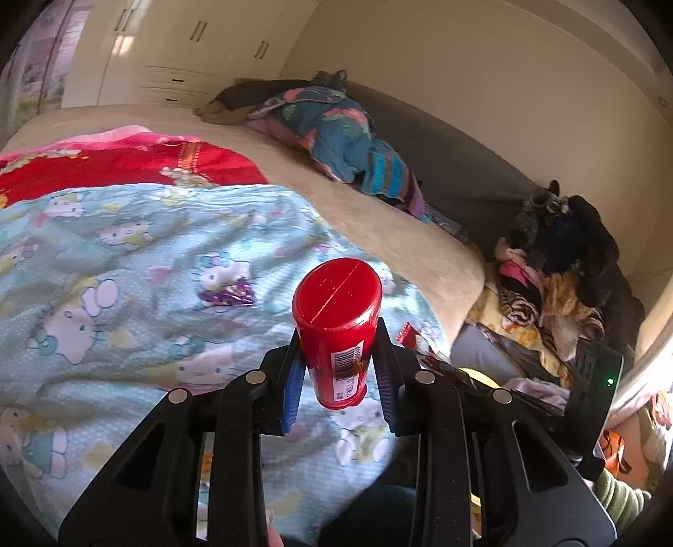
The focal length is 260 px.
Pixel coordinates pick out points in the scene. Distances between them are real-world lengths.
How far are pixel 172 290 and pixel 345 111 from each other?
1119 mm

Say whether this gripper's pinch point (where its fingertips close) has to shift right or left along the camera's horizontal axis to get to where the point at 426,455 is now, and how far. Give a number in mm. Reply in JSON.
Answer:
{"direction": "right", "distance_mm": 22}

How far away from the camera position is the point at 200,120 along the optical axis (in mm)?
1166

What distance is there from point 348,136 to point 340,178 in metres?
0.194

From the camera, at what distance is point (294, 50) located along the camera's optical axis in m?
2.245

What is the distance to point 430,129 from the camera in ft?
5.137

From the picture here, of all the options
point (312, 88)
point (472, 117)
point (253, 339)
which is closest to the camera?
point (253, 339)

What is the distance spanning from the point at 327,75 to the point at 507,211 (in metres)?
1.899

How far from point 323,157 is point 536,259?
3.371 ft

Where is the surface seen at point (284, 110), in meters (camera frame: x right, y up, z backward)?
(-0.292, 0.880, -1.234)

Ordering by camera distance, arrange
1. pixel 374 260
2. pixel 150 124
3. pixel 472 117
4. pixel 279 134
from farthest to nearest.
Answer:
pixel 472 117
pixel 279 134
pixel 150 124
pixel 374 260

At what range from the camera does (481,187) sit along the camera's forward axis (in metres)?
1.422

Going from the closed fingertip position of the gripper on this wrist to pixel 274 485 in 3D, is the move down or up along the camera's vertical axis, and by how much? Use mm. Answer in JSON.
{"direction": "down", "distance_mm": 150}

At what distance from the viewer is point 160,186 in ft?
1.324

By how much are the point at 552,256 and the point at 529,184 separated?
784 millimetres

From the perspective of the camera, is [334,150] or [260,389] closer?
[260,389]

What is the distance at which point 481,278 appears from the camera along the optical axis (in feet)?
3.444

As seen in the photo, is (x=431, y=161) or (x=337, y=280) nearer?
(x=337, y=280)

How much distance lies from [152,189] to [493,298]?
1.264 meters

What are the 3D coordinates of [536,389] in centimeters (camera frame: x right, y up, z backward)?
(75.8, -46.0, -68.1)

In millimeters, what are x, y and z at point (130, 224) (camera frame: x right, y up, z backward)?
(-326, 69, -309)

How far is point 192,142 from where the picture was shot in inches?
22.95

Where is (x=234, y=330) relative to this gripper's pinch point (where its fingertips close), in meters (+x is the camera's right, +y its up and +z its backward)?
(-0.122, -0.041, -0.159)

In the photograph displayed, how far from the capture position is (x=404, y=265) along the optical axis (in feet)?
2.392

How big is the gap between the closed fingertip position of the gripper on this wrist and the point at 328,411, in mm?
190

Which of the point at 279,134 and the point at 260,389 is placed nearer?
the point at 260,389

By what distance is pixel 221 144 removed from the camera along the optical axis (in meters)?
0.942
